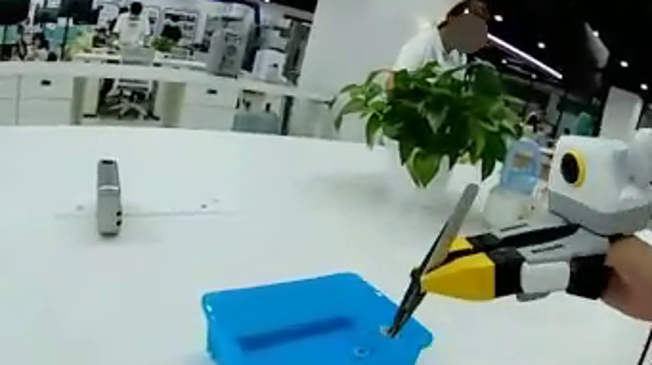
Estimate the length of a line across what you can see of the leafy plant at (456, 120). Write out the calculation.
True span ≈ 31.9 cm
Edge pixels: (366, 134), (513, 112)
Span in the image = √((513 - 366)² + (134 - 112)²) = 149 px
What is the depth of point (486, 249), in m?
0.272
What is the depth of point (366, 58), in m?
2.968
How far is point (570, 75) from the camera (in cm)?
176.1
